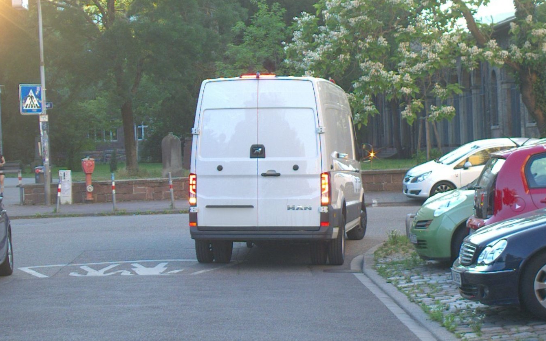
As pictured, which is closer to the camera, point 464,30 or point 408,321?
point 408,321

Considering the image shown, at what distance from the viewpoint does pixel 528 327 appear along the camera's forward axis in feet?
40.5

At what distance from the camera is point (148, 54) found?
175 ft

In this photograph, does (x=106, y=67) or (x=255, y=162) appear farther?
(x=106, y=67)

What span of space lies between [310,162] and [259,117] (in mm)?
884

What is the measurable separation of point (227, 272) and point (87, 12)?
38058mm

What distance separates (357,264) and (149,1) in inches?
1453

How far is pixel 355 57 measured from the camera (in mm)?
36021

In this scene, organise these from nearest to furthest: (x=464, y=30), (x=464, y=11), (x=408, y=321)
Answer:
(x=408, y=321), (x=464, y=11), (x=464, y=30)

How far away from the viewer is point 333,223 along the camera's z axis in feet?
59.4

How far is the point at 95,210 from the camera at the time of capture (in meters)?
36.6

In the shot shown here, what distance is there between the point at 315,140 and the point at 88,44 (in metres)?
45.9

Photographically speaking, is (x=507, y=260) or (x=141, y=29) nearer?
(x=507, y=260)

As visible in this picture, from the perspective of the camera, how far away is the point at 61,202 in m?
38.7

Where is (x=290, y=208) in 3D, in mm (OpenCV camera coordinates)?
(226, 489, 18148)

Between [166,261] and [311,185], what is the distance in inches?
122

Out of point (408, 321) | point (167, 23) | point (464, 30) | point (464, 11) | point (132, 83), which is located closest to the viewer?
point (408, 321)

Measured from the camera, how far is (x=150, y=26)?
53.3m

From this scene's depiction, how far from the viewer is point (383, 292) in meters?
16.2

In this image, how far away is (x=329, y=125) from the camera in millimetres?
18154

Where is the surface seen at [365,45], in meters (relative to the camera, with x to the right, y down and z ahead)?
(2.53, -3.41, 38.23)

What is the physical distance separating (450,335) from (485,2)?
2461 cm

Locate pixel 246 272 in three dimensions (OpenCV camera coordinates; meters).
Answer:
(-0.36, 1.36, 18.67)
